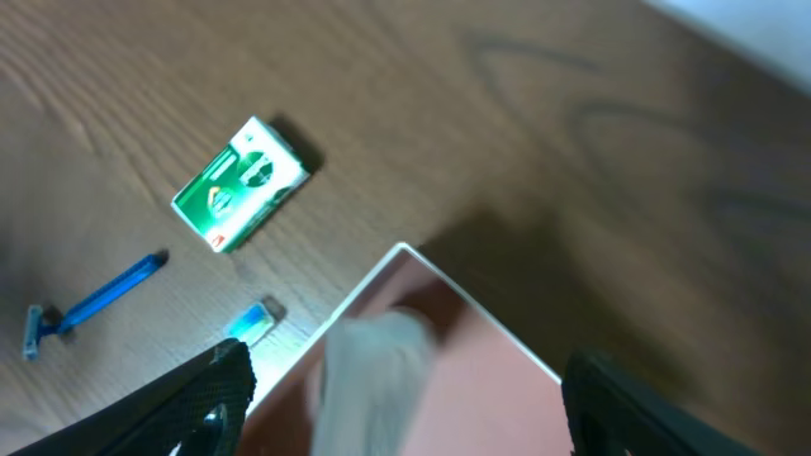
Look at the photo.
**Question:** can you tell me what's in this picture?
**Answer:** it's a view past two dark gripper jaws of a brown wood-grain surface with a small green and white box, a blue razor-shaped item, a little blue and white piece, and an open box with a blurry pale object over it.

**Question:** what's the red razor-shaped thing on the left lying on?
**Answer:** the razor-shaped thing is actually blue, not red, and it's lying on a brown wood-grain surface.

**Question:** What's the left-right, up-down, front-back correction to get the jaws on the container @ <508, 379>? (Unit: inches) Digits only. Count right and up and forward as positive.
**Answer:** (2.9, -5.7, 5.6)

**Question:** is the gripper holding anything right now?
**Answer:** it looks like there's a blurry pale grey-green object between the jaws, over the open box, though it's hard to tell if it's actually gripped.

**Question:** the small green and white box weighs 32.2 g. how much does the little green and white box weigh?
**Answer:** it weighs 32.2 g.

